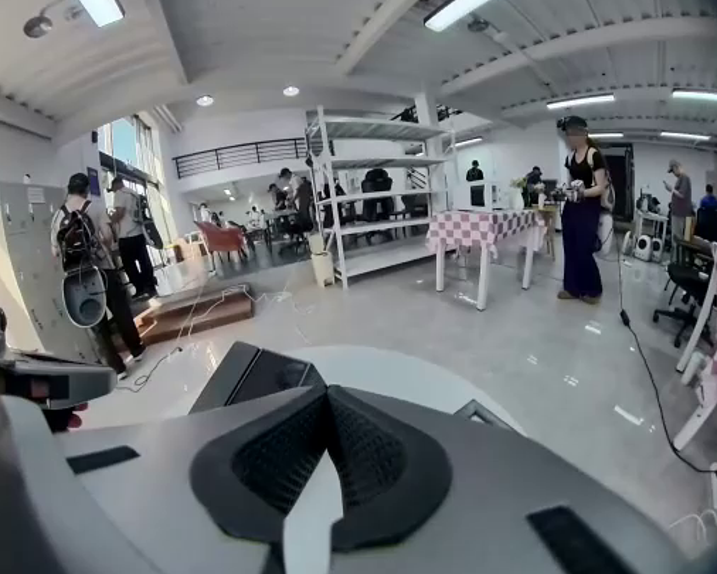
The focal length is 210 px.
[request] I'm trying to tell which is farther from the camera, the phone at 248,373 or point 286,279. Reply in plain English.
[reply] Of the pair the phone at 248,373 and point 286,279, the one farther out is point 286,279.
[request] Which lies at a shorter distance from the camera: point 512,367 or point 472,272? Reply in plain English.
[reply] Between point 512,367 and point 472,272, the one more in the foreground is point 512,367.
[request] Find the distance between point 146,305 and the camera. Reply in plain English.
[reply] Point 146,305 lies at roughly 1.86 m from the camera.
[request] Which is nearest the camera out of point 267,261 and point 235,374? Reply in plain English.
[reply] Between point 267,261 and point 235,374, the one more in the foreground is point 235,374.
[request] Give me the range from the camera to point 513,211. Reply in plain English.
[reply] Along the camera's viewing axis, point 513,211 is 1.51 m out.
